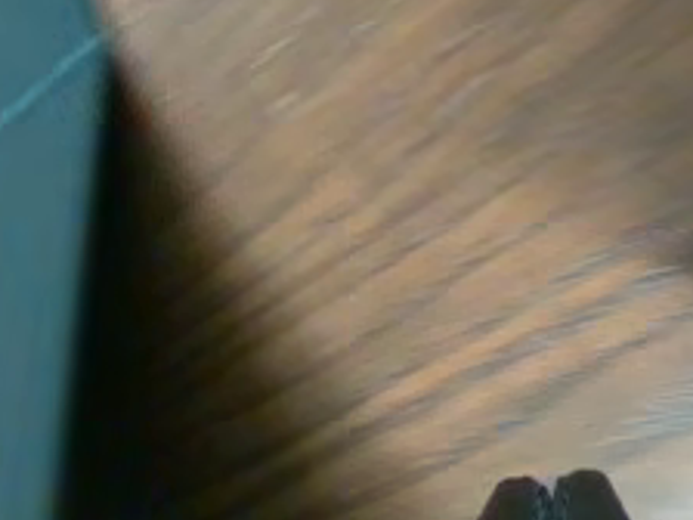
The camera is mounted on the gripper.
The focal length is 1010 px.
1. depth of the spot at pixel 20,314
About 6.4 in
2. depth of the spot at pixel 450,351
About 5.7 in
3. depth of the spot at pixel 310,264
About 6.2 in
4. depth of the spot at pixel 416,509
About 6.0 in
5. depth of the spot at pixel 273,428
About 6.6 in
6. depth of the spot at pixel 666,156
About 4.7 in
